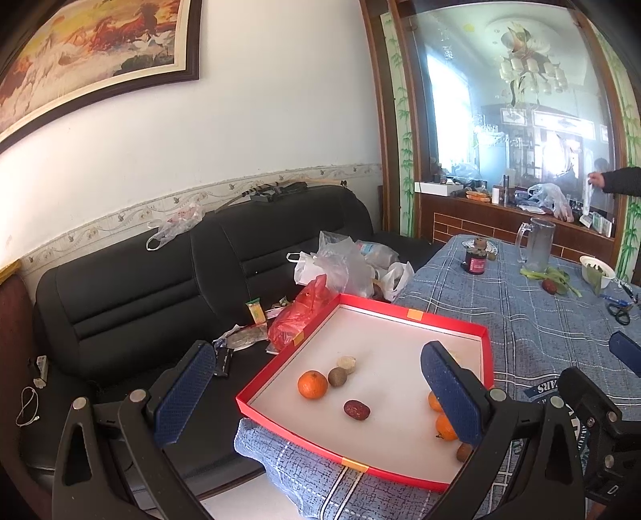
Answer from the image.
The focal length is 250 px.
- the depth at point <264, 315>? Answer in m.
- 1.01 m.
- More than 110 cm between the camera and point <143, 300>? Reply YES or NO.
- NO.
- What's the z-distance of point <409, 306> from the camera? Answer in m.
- 0.43 m.
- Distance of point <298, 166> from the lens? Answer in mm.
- 1388 mm.
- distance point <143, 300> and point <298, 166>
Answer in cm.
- 111 cm.
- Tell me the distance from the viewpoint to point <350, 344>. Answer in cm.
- 34 cm.
